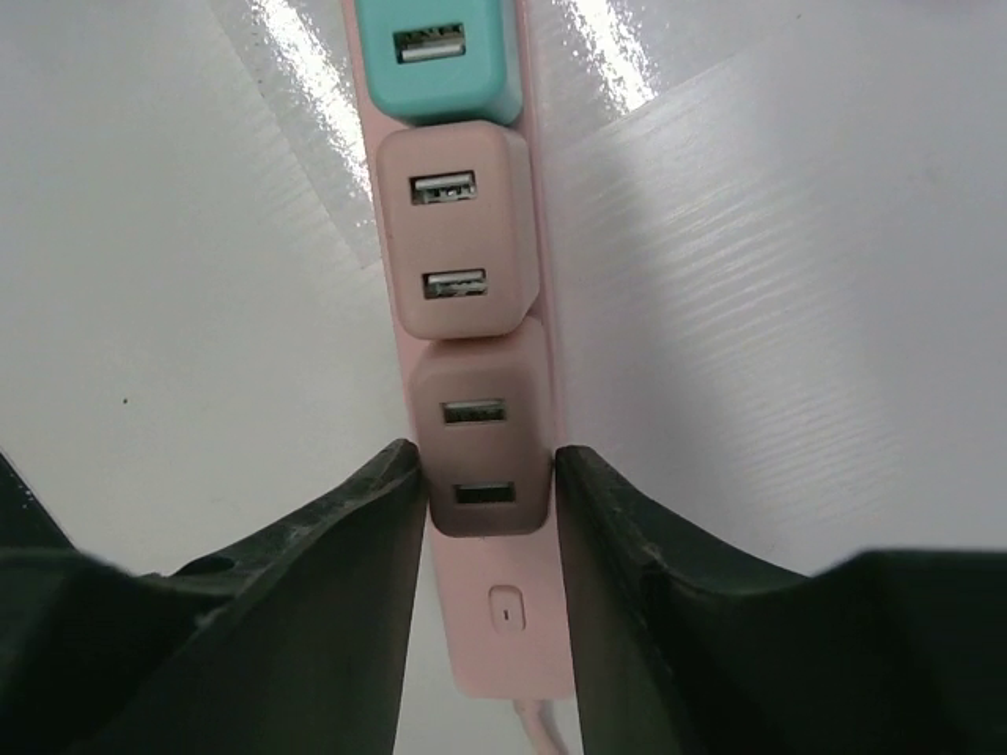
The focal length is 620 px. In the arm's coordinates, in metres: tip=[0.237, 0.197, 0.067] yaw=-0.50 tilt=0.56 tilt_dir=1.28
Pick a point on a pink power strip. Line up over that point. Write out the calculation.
Pink power strip: at (497, 661)
Going straight down, the gripper lands at: (489, 450)
Gap right in the image: about -0.001 m
Gap up in the image: about -0.090 m
Image right, in the arm's axes = (cos(yaw), sin(yaw)) = (cos(-0.50), sin(-0.50)) = (0.878, -0.479)
Image up, in the arm's axes = (-sin(yaw), cos(yaw)) = (0.479, 0.878)
Move = gap right * image right + gap up * image up = -0.001 * (0.878, -0.479) + (-0.090) * (0.479, 0.878) = (-0.044, -0.079) m
New position = tip + move = (0.237, 0.197) + (-0.044, -0.079) = (0.193, 0.118) m
Length of the move = sqrt((-0.044)^2 + (-0.079)^2) = 0.090 m
Already lined up (within 0.02 m)? 0.090 >= 0.02, so no
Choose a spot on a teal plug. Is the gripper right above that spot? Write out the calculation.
Teal plug: at (442, 63)
Going straight down, the gripper lands at: (489, 450)
Gap right in the image: about -0.005 m
Gap up in the image: about 0.082 m
Image right, in the arm's axes = (cos(yaw), sin(yaw)) = (cos(-0.50), sin(-0.50)) = (0.878, -0.479)
Image up, in the arm's axes = (-sin(yaw), cos(yaw)) = (0.479, 0.878)
Move = gap right * image right + gap up * image up = -0.005 * (0.878, -0.479) + 0.082 * (0.479, 0.878) = (0.035, 0.074) m
New position = tip + move = (0.237, 0.197) + (0.035, 0.074) = (0.272, 0.271) m
Length of the move = sqrt(0.035^2 + 0.074^2) = 0.082 m
Lined up (within 0.02 m)? 0.082 >= 0.02, so no
